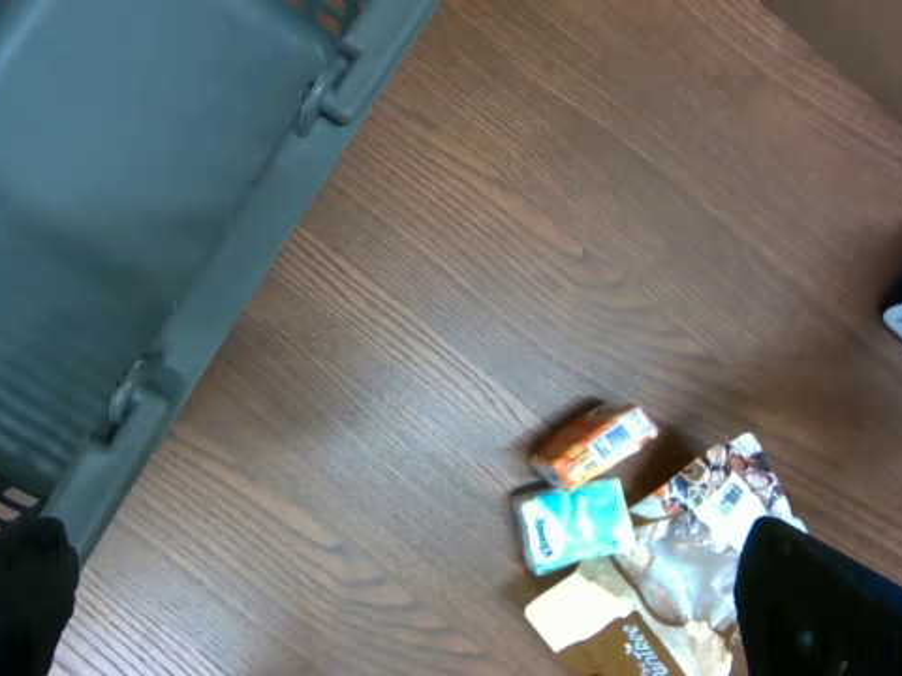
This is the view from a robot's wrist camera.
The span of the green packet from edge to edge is 1.9 inches.
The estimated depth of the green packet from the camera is 16.7 inches.
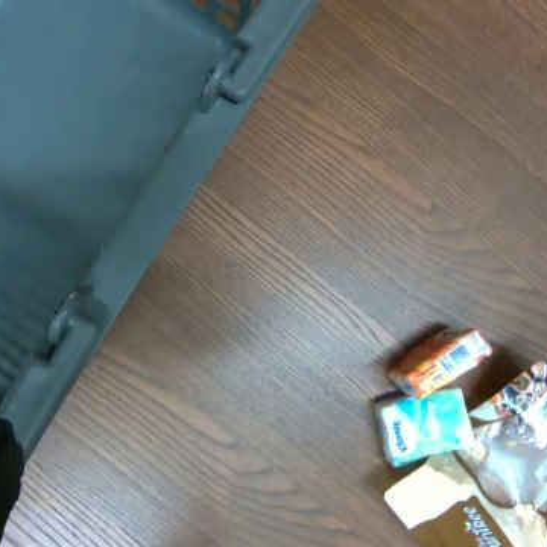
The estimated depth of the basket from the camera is 16.1 inches.
